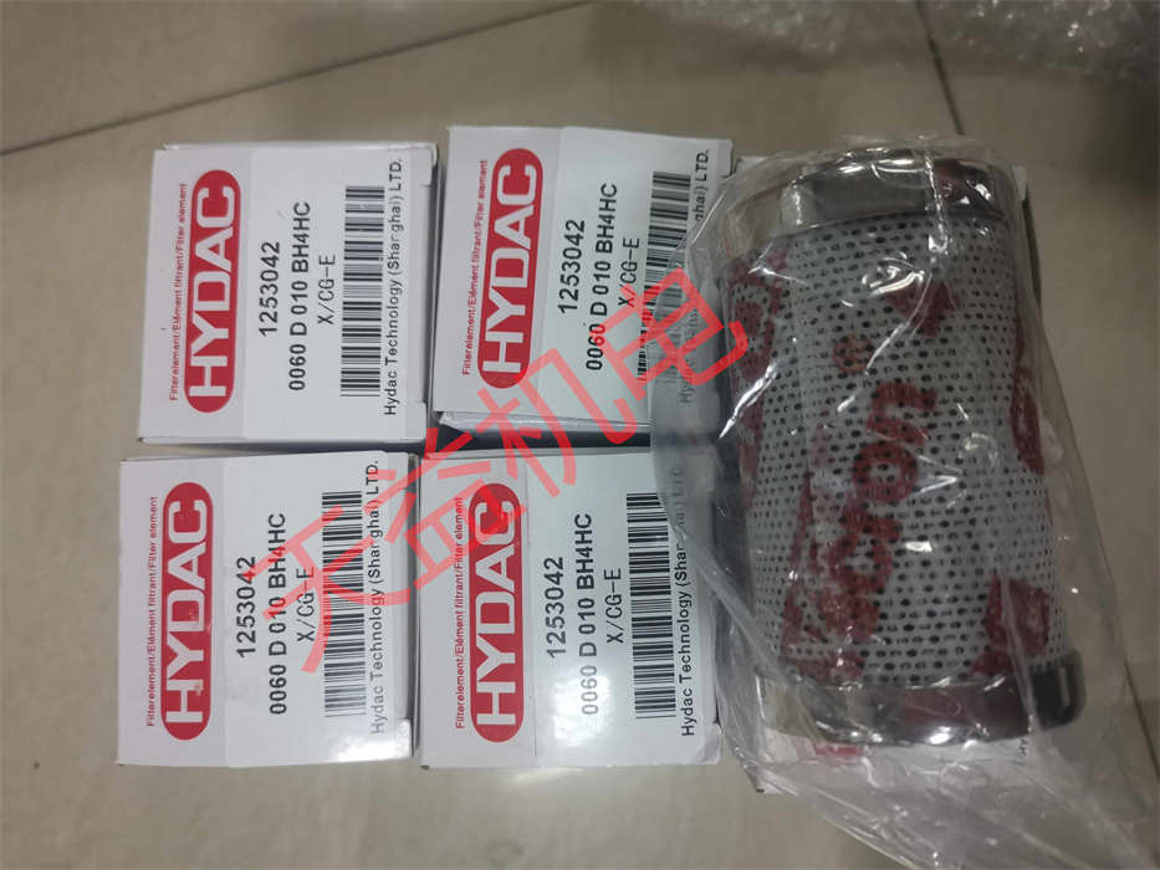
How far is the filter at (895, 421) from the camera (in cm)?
15.0
